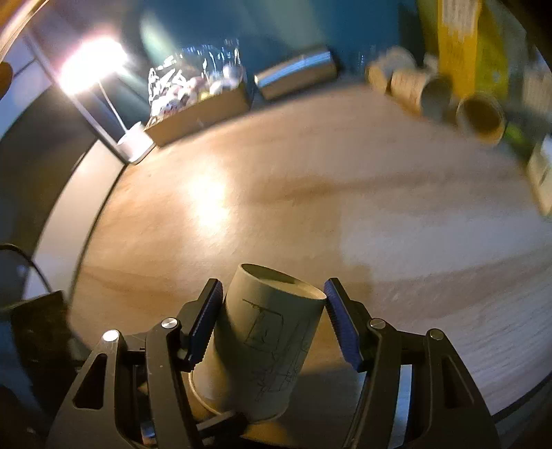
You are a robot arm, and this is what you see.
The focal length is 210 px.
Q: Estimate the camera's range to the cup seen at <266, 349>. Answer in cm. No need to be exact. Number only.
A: 9
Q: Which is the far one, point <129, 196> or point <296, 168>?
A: point <129, 196>
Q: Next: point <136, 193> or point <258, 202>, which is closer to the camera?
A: point <258, 202>
